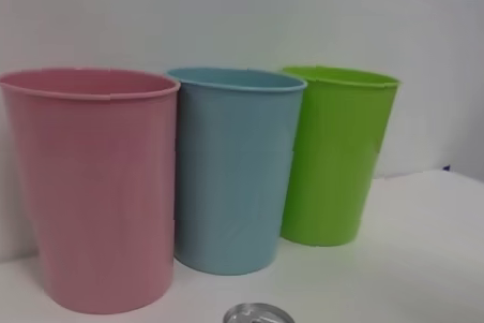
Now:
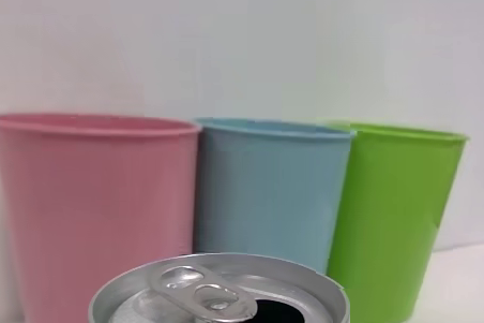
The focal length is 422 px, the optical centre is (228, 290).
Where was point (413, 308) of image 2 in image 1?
[358, 231]
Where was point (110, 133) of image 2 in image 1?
[112, 97]
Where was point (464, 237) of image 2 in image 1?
[405, 167]
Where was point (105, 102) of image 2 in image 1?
[86, 56]
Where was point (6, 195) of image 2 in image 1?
[22, 150]
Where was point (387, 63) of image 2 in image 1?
[335, 8]
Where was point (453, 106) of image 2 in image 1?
[395, 46]
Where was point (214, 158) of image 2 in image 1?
[190, 109]
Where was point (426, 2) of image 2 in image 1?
out of view
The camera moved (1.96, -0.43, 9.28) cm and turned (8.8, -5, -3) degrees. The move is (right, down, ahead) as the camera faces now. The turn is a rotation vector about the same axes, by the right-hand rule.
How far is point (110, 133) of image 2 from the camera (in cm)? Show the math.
Same point in image 1: (112, 97)
Lens distortion: small
Without the rotation = (112, 97) rotated by (-8.8, 5, 3) degrees = (164, 169)
Disparity in x = 164 - 110 = 54 px
Pixels from centre = 164 - 228 = -64 px
Depth = (focal length · move right - pixels from centre · move ahead) / disparity = (422 · 1.96 - (-64) · 9.28) / 54 = (827.12 - (-593.92)) / 54 = 1421.04 / 54 = 26.3 cm
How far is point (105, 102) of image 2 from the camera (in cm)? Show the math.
Same point in image 1: (86, 56)
Lens distortion: small
Without the rotation = (86, 56) rotated by (-8.8, 5, 3) degrees = (144, 133)
Disparity in x = 144 - 105 = 39 px
Pixels from centre = 144 - 228 = -84 px
Depth = (focal length · move right - pixels from centre · move ahead) / disparity = (422 · 1.96 - (-84) · 9.28) / 39 = (827.12 - (-779.52)) / 39 = 1606.64 / 39 = 41.2 cm
